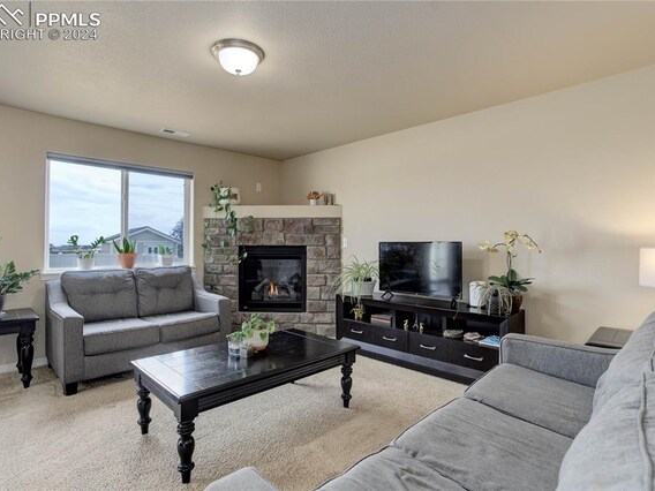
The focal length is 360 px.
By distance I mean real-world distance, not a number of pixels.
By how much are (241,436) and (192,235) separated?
117 inches

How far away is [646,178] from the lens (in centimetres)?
263

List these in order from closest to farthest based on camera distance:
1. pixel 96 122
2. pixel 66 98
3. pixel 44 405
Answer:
pixel 44 405 < pixel 66 98 < pixel 96 122

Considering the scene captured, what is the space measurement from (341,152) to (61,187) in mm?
3161

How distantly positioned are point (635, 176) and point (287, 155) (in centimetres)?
393

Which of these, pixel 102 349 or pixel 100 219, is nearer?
pixel 102 349

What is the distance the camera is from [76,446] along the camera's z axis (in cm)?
210

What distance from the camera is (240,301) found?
465cm

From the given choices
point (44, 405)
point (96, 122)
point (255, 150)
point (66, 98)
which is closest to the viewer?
point (44, 405)

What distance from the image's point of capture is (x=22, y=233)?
342 centimetres

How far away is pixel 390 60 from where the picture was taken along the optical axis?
250 centimetres

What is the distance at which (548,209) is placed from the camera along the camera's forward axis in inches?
122

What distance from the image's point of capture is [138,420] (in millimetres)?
2303

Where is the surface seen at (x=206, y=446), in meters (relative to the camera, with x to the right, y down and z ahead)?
(-0.70, 1.16, 2.10)

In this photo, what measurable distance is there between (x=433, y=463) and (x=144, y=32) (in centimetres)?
262

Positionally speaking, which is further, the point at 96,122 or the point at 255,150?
the point at 255,150

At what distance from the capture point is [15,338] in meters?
3.31

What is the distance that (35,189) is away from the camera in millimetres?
3492

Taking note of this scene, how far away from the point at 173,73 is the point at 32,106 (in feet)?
5.59

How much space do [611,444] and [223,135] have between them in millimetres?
4316

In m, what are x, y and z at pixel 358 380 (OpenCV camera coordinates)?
(0.26, 1.15, 3.11)

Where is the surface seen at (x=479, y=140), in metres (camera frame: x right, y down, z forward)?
(1.45, -1.01, 3.50)
